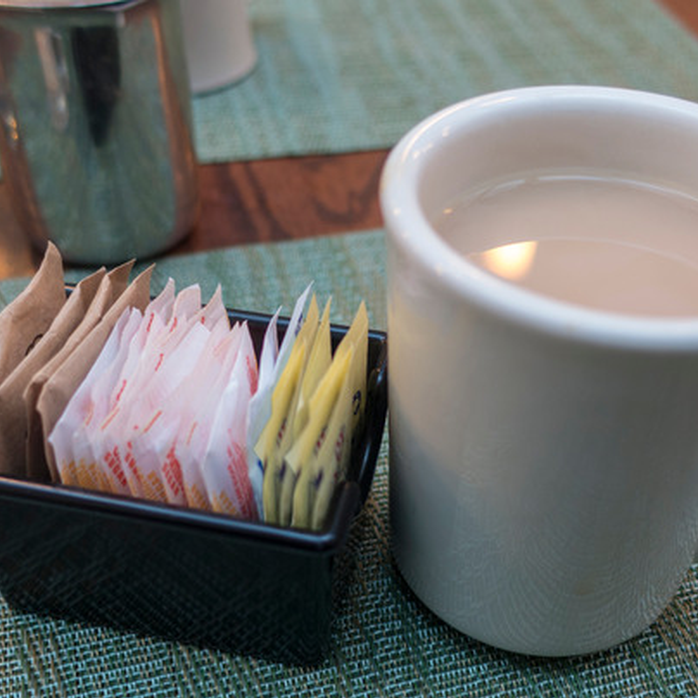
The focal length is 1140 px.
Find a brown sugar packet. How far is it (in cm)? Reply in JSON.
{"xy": [6, 351], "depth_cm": 23.8}
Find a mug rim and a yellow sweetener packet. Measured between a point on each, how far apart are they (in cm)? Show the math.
Mug rim: at (595, 320), depth ≈ 18.1 cm
Yellow sweetener packet: at (327, 427), depth ≈ 22.5 cm
Difference across the image ≈ 4.8 cm
Depth difference = 22.5 − 18.1 = 4.4 cm
Distance = √(difference across the image² + depth difference²) = √(4.8² + 4.4²) = 6.5 cm
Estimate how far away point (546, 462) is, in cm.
20.4
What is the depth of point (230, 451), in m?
0.223
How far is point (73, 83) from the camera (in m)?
0.319
